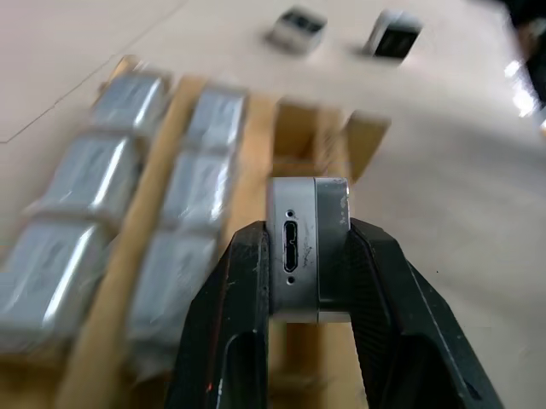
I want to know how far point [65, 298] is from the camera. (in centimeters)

11.3 centimeters

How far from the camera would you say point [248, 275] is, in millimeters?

69 millimeters

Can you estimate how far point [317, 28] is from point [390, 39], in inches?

3.0 inches

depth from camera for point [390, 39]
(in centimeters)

32.9 centimeters

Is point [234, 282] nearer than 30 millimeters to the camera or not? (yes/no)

No

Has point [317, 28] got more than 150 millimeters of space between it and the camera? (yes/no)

Yes

